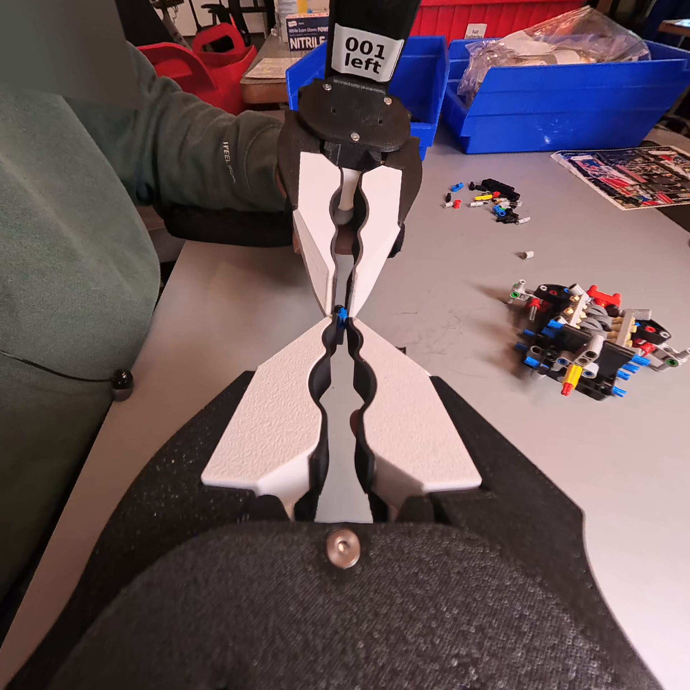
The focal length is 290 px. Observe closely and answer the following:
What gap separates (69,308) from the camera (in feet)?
0.619

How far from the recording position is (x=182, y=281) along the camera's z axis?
0.290 metres

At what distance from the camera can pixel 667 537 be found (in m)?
0.153

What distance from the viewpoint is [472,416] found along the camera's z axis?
8.0cm

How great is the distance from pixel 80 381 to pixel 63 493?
0.068 m

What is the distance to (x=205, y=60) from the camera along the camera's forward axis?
84.0cm

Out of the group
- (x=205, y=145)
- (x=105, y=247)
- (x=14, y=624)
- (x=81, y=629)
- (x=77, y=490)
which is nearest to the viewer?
(x=81, y=629)

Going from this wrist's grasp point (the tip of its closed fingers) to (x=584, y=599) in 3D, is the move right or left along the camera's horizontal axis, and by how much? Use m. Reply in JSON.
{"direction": "right", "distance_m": 0.039}

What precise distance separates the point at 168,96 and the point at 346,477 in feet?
1.309

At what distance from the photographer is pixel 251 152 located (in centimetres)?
29.7

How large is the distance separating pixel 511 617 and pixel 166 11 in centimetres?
592.6

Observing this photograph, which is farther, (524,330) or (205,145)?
(205,145)

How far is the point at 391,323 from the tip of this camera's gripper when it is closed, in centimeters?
10.5

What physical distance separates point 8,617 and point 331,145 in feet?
1.021

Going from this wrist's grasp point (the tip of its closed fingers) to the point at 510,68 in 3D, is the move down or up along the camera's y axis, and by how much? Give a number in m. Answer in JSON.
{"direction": "up", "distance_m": 0.332}

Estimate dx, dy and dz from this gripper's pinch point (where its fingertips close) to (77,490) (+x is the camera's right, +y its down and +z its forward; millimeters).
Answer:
(-162, 102, 22)

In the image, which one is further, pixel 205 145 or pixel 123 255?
pixel 205 145

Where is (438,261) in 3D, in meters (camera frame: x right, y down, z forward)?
(0.096, -0.086, 0.298)

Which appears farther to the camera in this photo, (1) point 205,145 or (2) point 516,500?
(1) point 205,145

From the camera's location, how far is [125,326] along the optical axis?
22.5cm

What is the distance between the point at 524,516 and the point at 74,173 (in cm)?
32.5

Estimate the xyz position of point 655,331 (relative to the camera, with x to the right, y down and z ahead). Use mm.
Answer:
(219, -9, 205)

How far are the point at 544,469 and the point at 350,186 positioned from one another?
22.0cm

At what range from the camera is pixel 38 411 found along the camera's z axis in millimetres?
169

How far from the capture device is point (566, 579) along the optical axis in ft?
0.161

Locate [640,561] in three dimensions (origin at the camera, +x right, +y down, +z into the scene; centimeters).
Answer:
(15.1, 11.0, 14.8)

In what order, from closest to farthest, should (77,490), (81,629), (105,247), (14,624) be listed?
(81,629) → (14,624) → (77,490) → (105,247)
